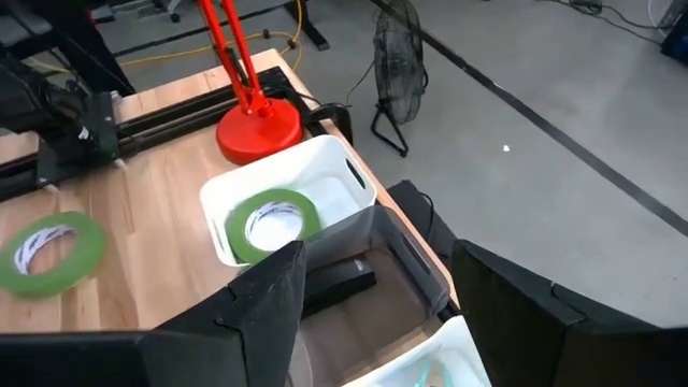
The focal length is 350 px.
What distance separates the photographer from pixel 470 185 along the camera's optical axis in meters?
1.62

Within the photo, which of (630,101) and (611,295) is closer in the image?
(611,295)

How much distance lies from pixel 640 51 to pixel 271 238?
9.368 feet

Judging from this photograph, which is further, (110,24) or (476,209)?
(110,24)

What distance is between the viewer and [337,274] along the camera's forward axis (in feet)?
1.30

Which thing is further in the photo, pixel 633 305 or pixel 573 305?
pixel 633 305

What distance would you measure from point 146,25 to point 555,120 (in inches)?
125.71

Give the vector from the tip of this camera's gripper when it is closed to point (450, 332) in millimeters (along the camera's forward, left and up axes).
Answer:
(230, -88, -117)

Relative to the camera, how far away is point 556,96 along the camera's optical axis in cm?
201.0

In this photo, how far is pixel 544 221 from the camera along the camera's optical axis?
58.23 inches

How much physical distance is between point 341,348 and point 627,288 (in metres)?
1.38

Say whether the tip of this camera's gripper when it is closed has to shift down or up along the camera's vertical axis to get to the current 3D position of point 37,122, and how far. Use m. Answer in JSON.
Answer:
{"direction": "up", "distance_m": 0.122}

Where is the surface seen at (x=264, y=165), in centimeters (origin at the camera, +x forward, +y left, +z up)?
(47.4, 11.6, 4.0)

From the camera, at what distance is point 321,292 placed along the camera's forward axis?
1.277ft

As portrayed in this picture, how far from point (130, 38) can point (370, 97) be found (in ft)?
6.96

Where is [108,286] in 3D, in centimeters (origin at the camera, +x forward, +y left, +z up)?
(45.6, 32.2, -12.3)

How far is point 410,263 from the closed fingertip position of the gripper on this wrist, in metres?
0.31

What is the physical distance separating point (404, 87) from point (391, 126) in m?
0.24

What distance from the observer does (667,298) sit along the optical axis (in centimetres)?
124.4

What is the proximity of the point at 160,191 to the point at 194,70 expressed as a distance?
7.271 ft

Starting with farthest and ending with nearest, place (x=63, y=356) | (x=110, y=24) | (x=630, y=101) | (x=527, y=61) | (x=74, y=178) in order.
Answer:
(x=110, y=24) > (x=527, y=61) > (x=630, y=101) > (x=74, y=178) > (x=63, y=356)

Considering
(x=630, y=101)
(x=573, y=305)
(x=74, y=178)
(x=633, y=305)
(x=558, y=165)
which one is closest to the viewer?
(x=573, y=305)

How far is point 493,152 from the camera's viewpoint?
69.15 inches

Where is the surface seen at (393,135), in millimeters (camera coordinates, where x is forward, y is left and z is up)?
(1863, -235, 311)

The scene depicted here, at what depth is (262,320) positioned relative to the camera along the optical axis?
0.219ft

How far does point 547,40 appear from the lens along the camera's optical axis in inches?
94.95

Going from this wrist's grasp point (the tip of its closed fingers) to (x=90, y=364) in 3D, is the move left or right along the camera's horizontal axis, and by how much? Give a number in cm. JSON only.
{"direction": "left", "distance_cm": 3.7}
